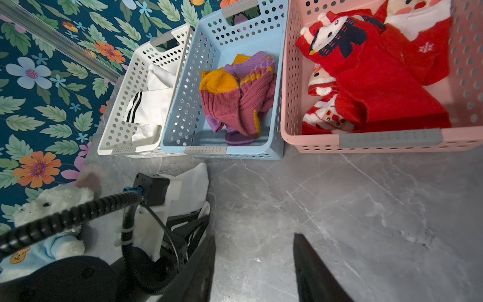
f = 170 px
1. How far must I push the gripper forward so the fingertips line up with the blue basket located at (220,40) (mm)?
411 mm
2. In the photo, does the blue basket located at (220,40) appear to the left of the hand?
yes
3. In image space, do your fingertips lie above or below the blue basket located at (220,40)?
below
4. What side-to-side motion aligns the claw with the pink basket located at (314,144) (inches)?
2.8 in to the right
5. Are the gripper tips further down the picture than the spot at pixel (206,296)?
no
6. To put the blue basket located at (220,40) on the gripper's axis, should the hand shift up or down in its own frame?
up
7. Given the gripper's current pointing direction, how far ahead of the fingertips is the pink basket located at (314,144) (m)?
0.111 m
